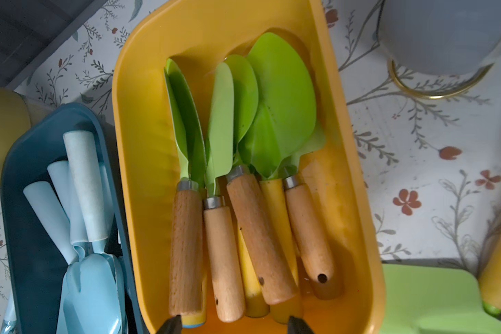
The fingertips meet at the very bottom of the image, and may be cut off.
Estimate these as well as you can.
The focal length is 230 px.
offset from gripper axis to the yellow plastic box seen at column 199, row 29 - Left 3.2 centimetres and up 12.0 centimetres.
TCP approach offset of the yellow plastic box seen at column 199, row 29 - 16.3 centimetres.
